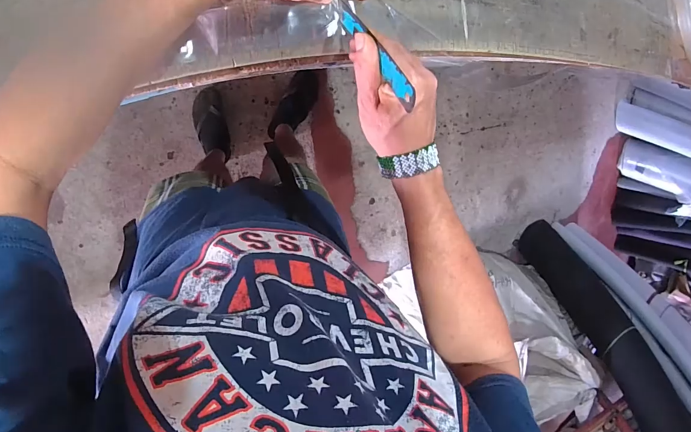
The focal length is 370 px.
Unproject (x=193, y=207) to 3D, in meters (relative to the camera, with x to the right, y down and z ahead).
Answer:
(-0.199, -0.012, 0.460)

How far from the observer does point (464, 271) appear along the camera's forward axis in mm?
344

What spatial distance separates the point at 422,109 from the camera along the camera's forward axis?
308 mm

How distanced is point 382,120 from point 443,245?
4.96 inches

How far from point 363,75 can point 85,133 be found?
0.23m

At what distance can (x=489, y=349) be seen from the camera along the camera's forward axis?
0.33 metres

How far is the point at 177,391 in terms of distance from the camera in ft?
0.51

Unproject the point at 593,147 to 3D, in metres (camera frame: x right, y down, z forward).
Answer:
(1.439, -0.388, 1.753)

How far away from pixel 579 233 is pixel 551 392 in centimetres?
96.2

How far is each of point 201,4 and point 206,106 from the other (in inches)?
37.74

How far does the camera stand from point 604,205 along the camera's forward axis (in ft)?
6.26

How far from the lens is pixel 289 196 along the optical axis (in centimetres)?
53.3

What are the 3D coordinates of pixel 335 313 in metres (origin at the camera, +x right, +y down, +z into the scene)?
(-0.006, 0.071, 0.265)

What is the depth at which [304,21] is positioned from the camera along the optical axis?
0.35 metres

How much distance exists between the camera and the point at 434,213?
33.6cm

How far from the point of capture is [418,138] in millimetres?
322

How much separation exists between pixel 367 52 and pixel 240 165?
985 millimetres
